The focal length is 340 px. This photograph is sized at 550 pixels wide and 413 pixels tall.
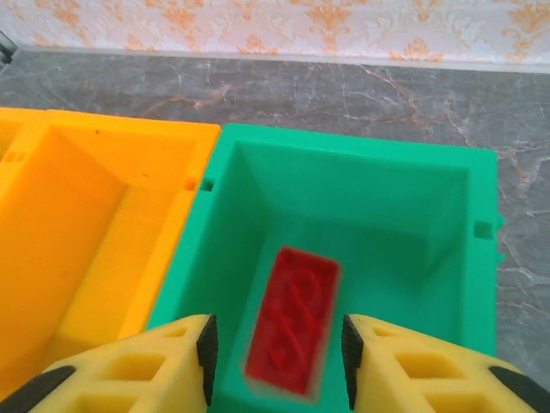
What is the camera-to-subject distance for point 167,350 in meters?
0.069

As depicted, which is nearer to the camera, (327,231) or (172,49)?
(327,231)

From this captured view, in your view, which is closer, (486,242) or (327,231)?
(486,242)

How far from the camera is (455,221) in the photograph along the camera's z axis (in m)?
0.138

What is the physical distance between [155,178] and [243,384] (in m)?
0.139

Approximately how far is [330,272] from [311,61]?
0.187 m

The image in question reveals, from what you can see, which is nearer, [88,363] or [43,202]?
[88,363]

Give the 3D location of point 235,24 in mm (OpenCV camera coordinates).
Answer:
(-39, -161, 301)

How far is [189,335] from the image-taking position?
0.076 m

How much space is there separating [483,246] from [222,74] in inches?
10.02

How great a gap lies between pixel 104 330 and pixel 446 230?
0.691ft

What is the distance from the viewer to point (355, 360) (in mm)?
80

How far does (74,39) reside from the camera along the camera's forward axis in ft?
1.265

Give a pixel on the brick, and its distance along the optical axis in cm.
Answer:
(292,321), 17.1 cm

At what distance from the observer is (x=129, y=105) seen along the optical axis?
0.307 meters

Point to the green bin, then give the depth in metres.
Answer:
(447, 184), 0.141 metres

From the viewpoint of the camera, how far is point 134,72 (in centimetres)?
32.7

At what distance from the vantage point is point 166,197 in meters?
0.244

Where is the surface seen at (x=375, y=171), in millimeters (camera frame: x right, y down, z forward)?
(43, -14, 151)
